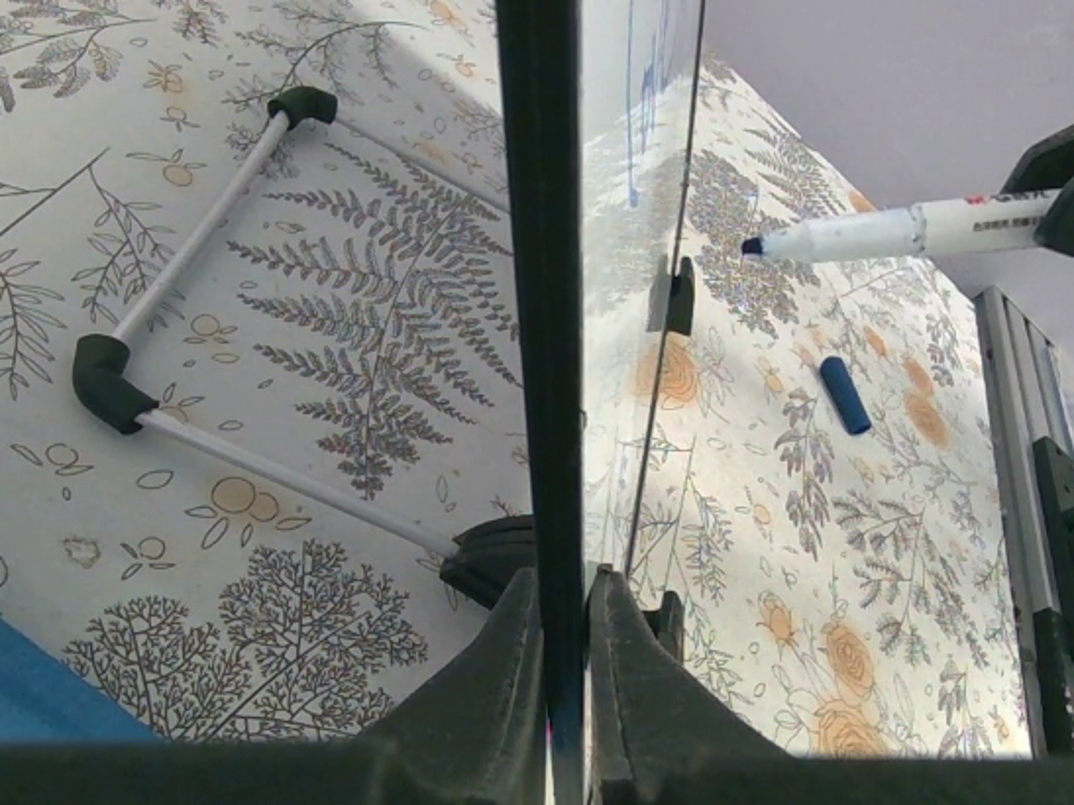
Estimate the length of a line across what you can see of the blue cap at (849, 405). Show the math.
Actual size ~ 4.4 cm
Endpoints: (827, 358), (862, 432)
Size in the image = sqrt((862 - 827)**2 + (432 - 358)**2) = 82 px
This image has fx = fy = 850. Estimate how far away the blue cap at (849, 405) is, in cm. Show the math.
Distance from the camera = focal length * actual size / size in the image = 850 * 4.4 / 82 = 45.6 cm
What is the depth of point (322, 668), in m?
0.20
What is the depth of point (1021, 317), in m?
0.74
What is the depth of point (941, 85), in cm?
65.1
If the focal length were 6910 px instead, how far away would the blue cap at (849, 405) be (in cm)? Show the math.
Distance from the camera = focal length * actual size / size in the image = 6910 * 4.4 / 82 = 370.8 cm
